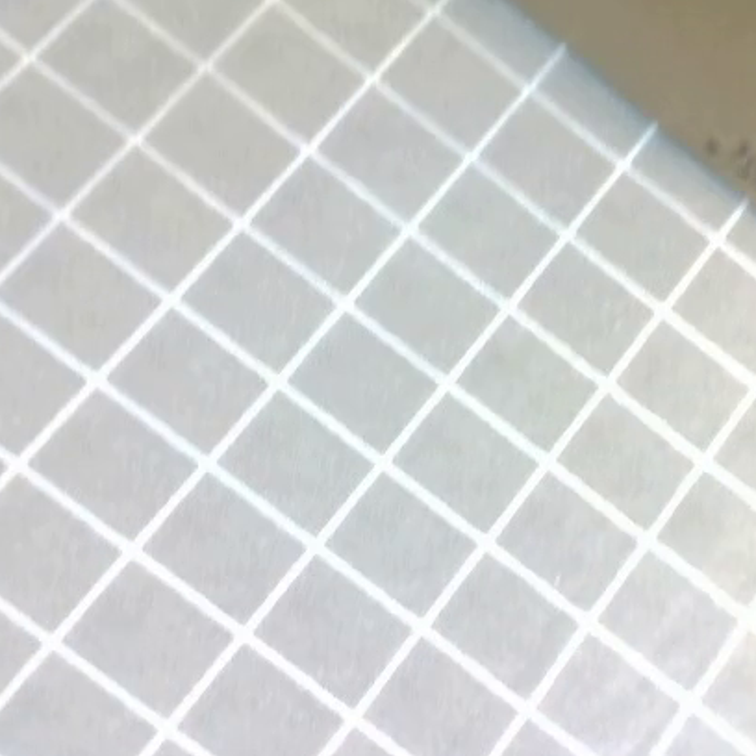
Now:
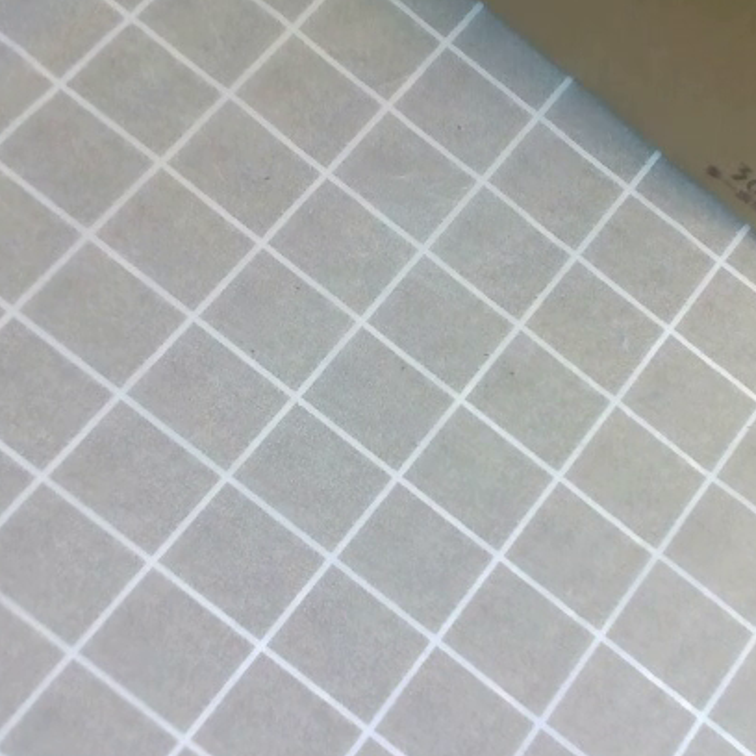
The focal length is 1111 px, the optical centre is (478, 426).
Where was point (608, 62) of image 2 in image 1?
[600, 32]
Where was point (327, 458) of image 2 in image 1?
[310, 444]
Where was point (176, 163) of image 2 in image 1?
[152, 141]
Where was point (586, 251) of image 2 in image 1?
[578, 230]
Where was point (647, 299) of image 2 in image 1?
[640, 279]
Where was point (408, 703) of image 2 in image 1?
[393, 692]
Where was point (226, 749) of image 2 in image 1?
[211, 737]
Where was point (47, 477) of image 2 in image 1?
[23, 465]
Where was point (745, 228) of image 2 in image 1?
[743, 206]
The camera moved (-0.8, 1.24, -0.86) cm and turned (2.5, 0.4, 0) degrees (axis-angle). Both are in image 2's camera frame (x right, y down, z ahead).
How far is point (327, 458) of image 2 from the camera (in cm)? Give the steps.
Same point in image 1: (310, 444)
Lens distortion: small
Without the rotation = (310, 444) rotated by (-2.5, -0.4, 0) degrees = (302, 493)
Disparity in y = 493 - 458 = 35 px
Pixels from centre = 493 - 426 = 67 px
Depth = (focal length * move down - pixels from centre * move ahead) / disparity = (1111 * 1.24 - 67 * (-0.86)) / 35 = (1377.64 - (-57.62)) / 35 = 1435.26 / 35 = 41.0 cm
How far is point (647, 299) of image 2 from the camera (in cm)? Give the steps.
Same point in image 1: (640, 279)
Lens distortion: small
Without the rotation = (640, 279) rotated by (-2.5, -0.4, 0) degrees = (631, 328)
Disparity in y = 328 - 299 = 29 px
Pixels from centre = 328 - 426 = -98 px
Depth = (focal length * move down - pixels from centre * move ahead) / disparity = (1111 * 1.24 - (-98) * (-0.86)) / 29 = (1377.64 - 84.28) / 29 = 1293.36 / 29 = 44.6 cm
